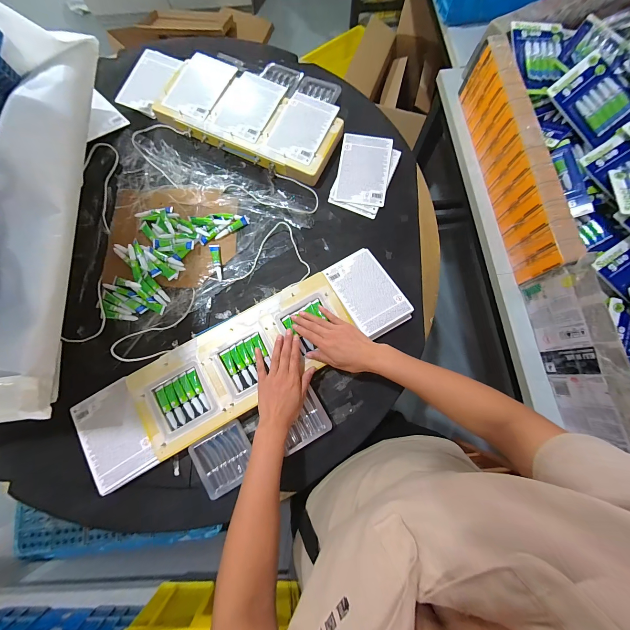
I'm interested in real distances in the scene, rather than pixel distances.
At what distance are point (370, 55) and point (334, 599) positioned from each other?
1.64m

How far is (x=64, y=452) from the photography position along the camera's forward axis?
0.50 m

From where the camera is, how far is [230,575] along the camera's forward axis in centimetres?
31.4

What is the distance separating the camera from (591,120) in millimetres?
546

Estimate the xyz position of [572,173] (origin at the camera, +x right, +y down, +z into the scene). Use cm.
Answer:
(52.3, -28.9, 54.2)

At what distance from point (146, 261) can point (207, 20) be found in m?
2.08

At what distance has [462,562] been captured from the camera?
21.0 cm

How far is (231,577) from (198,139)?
2.675ft

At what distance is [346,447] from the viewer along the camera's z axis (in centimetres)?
50.2

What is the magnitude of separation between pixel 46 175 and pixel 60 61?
244mm

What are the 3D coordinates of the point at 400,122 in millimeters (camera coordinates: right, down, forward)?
(363, -820, 1135)

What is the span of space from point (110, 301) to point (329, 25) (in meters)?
2.37

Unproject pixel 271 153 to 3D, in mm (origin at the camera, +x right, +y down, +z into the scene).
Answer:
(-98, -363, 599)

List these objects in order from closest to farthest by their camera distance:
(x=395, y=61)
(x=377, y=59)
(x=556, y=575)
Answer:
1. (x=556, y=575)
2. (x=377, y=59)
3. (x=395, y=61)

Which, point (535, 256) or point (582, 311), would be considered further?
point (535, 256)

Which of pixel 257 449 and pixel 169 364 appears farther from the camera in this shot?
pixel 169 364

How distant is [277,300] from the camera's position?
1.744 feet

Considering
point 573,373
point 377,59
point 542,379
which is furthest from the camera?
point 377,59

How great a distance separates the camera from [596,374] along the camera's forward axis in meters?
0.43

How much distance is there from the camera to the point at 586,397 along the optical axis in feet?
1.49

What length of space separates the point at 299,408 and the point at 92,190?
671mm

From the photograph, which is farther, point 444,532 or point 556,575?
point 444,532

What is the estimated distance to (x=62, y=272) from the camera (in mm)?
436
